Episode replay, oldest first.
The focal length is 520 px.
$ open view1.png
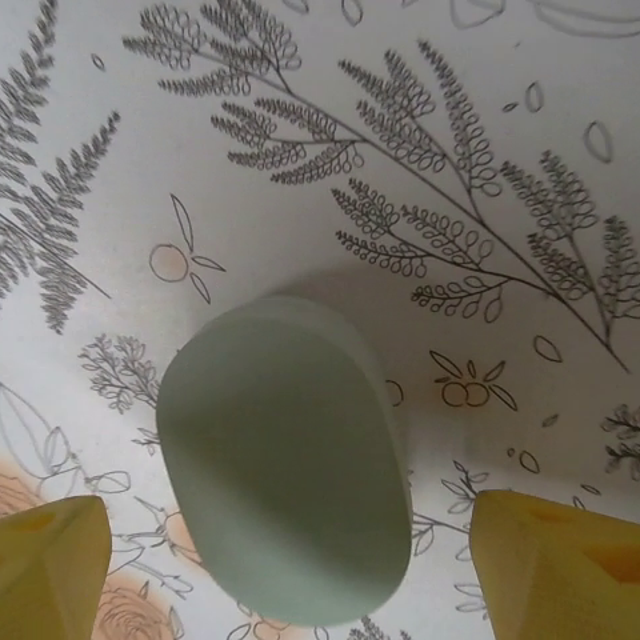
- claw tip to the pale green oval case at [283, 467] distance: 1.5 cm.
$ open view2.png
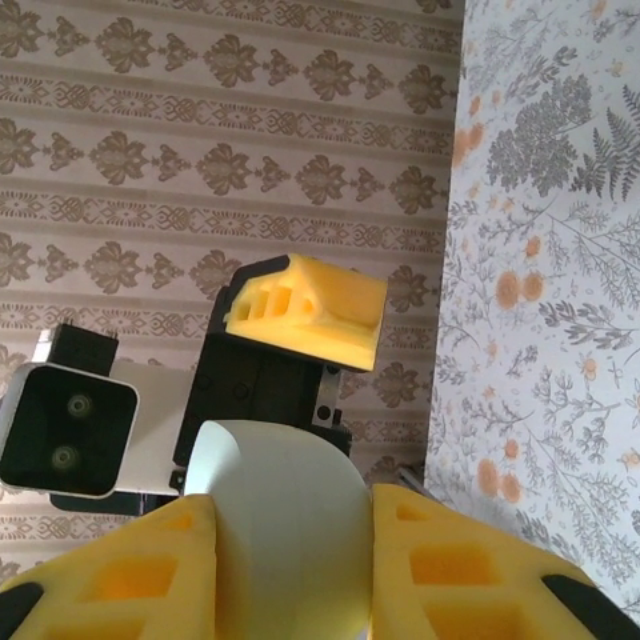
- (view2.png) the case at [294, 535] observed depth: 7.6 cm.
